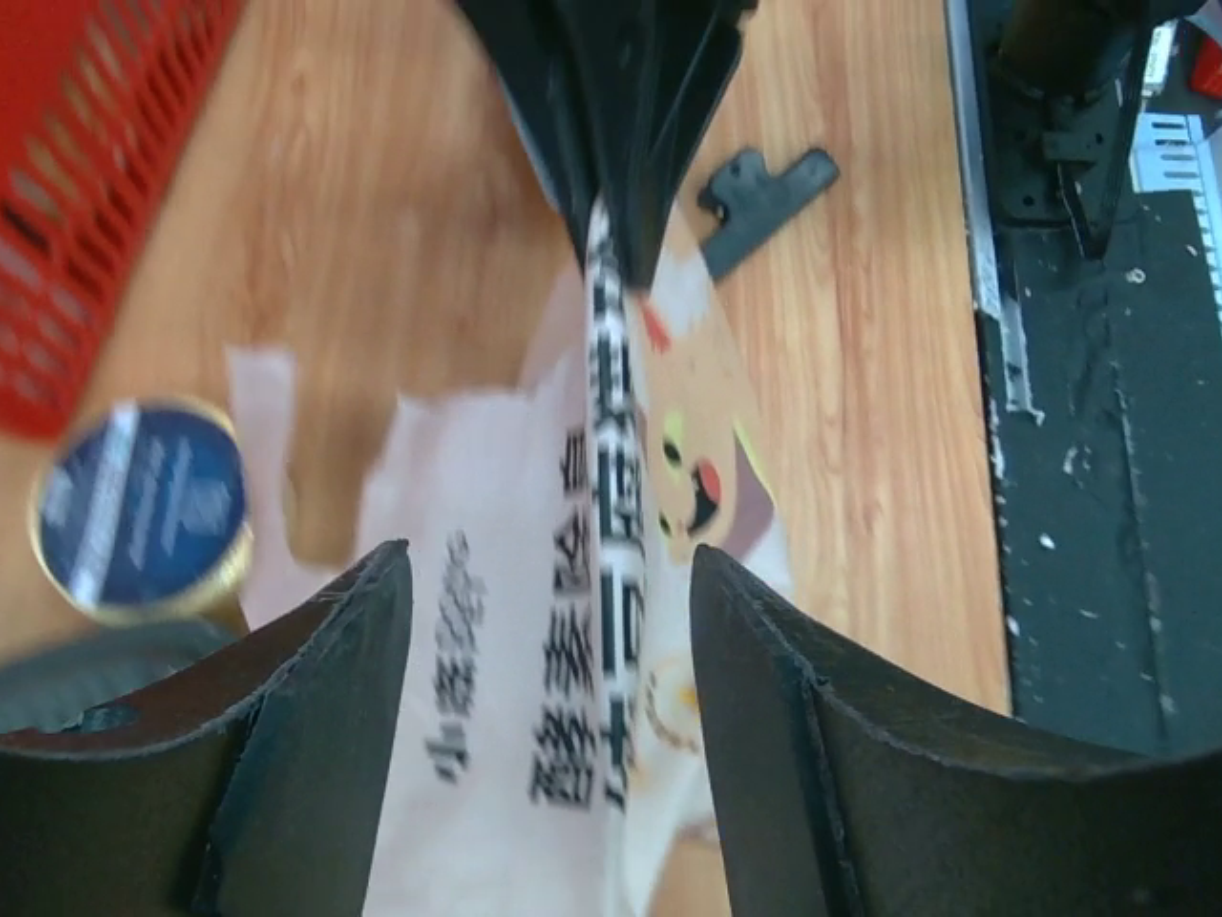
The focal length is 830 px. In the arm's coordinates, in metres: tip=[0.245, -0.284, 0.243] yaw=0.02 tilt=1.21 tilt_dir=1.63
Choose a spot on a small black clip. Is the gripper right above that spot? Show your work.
Small black clip: at (753, 199)
Where the gripper would land: (571, 618)
Error right in the image ≈ 0.085 m
Error up in the image ≈ 0.235 m
Image right, in the arm's axes = (cos(yaw), sin(yaw)) = (cos(0.02), sin(0.02)) = (1.000, 0.020)
Image up, in the arm's axes = (-sin(yaw), cos(yaw)) = (-0.020, 1.000)
Move = error right × image right + error up × image up = 0.085 × (1.000, 0.020) + 0.235 × (-0.020, 1.000) = (0.080, 0.237) m
Goal = tip + move = (0.245, -0.284) + (0.080, 0.237) = (0.325, -0.047) m
Length of the move = √(0.080² + 0.237²) = 0.250 m
Lined up (within 0.02 m)? 0.250 ≥ 0.02, so no
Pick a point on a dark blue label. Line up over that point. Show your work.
Dark blue label: at (140, 511)
Where the gripper would land: (571, 618)
Error right in the image ≈ -0.195 m
Error up in the image ≈ 0.060 m
Image right, in the arm's axes = (cos(yaw), sin(yaw)) = (cos(0.02), sin(0.02)) = (1.000, 0.020)
Image up, in the arm's axes = (-sin(yaw), cos(yaw)) = (-0.020, 1.000)
Move = error right × image right + error up × image up = -0.195 × (1.000, 0.020) + 0.060 × (-0.020, 1.000) = (-0.196, 0.056) m
Goal = tip + move = (0.245, -0.284) + (-0.196, 0.056) = (0.049, -0.228) m
Length of the move = √((-0.196)² + 0.056²) = 0.204 m
Lined up to begin with (within 0.02 m)? 0.204 ≥ 0.02, so no
